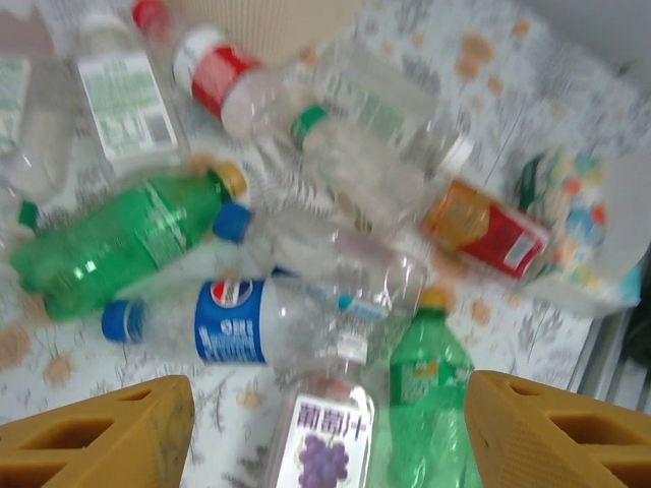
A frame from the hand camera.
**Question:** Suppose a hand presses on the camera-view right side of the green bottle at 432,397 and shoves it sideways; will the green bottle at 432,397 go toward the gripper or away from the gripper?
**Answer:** toward the gripper

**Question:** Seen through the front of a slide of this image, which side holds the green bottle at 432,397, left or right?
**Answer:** right

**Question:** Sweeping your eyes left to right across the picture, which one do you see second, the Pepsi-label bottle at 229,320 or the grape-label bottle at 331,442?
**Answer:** the grape-label bottle

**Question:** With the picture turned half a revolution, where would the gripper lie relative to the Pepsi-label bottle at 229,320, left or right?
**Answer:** left

